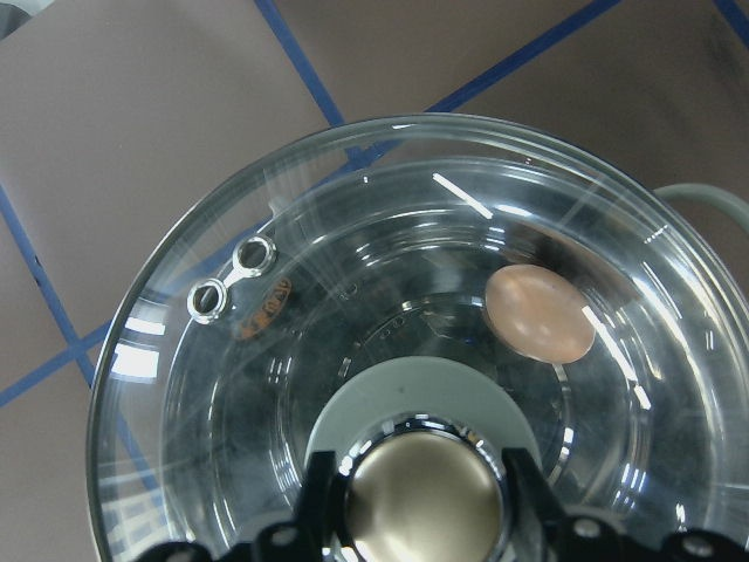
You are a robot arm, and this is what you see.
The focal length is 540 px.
required jaw opening for the egg at column 534, row 307:
2.2 inches
the egg at column 534, row 307 distance from lens:
10.1 inches
